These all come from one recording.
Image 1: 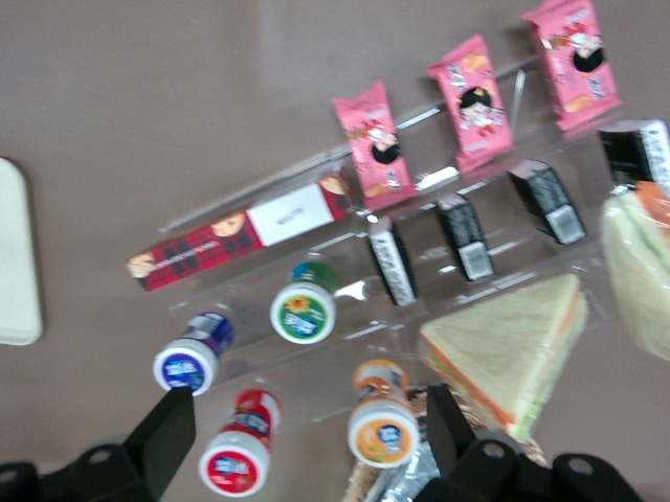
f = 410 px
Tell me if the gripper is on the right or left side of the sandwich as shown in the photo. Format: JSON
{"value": "left"}

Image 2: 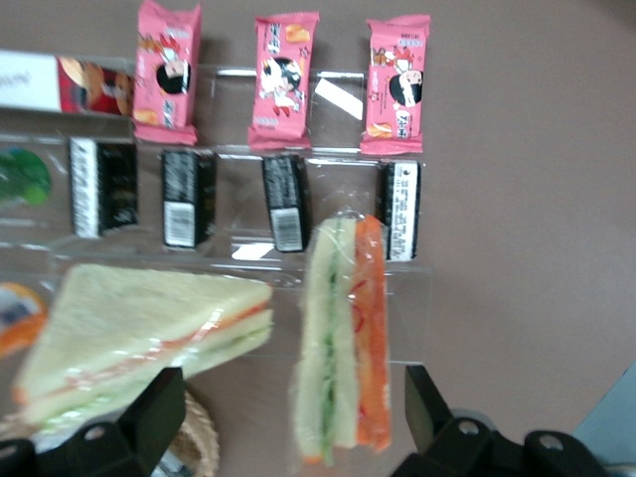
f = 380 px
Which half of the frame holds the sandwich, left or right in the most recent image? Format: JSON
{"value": "left"}

